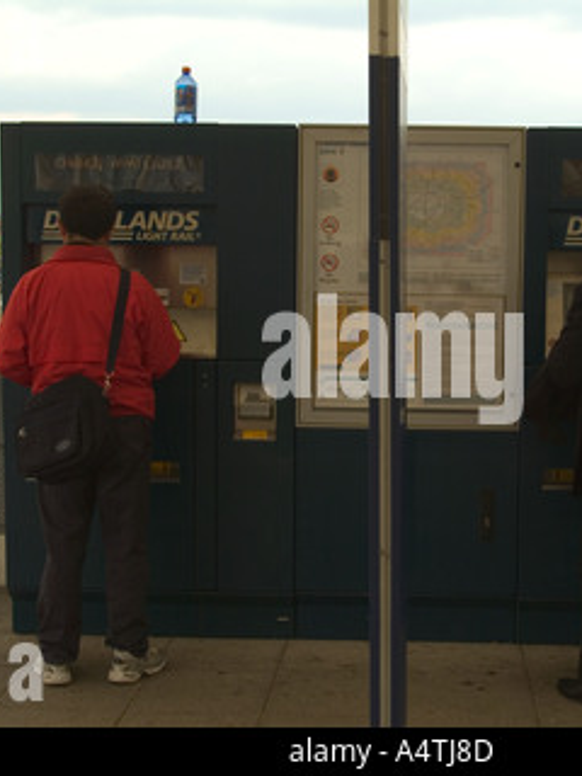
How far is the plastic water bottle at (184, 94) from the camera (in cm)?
514.1
